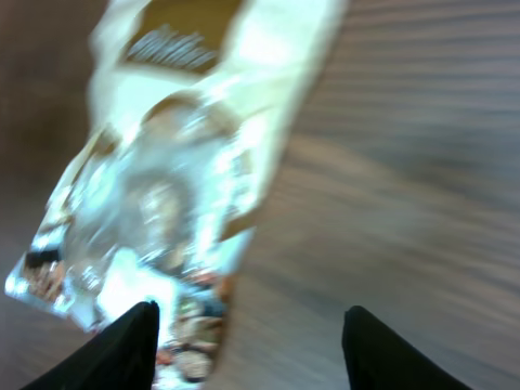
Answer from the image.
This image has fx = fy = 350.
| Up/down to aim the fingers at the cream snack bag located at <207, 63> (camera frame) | Up. |
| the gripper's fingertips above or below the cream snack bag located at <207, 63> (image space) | Below. |
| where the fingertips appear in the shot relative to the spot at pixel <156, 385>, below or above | Above. |
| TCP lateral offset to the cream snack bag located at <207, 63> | Left by 0.9 in. |
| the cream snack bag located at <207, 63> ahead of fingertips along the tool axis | 4.4 in. |
